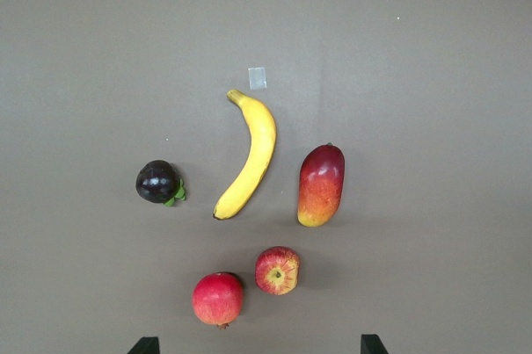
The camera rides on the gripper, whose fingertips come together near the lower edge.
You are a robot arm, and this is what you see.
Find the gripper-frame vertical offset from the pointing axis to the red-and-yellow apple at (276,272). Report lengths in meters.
Down by 0.051 m

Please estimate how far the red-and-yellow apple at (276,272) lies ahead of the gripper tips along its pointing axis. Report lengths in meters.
0.328 m

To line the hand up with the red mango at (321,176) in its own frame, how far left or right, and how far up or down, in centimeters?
Right by 6.0 cm, then up by 8.8 cm

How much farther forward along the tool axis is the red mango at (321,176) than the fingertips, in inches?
12.2 in

